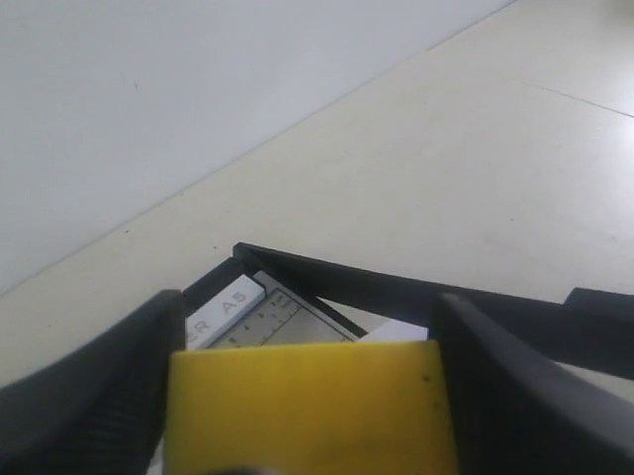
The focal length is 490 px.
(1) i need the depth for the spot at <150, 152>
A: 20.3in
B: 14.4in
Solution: B
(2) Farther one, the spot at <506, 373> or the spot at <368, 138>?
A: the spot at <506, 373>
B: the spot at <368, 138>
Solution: B
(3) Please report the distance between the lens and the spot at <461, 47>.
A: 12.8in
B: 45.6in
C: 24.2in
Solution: C
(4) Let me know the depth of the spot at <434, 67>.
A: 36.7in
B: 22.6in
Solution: B
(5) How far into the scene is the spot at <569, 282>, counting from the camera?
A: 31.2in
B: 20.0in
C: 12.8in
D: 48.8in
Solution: C
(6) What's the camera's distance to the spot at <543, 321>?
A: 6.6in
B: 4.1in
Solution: A
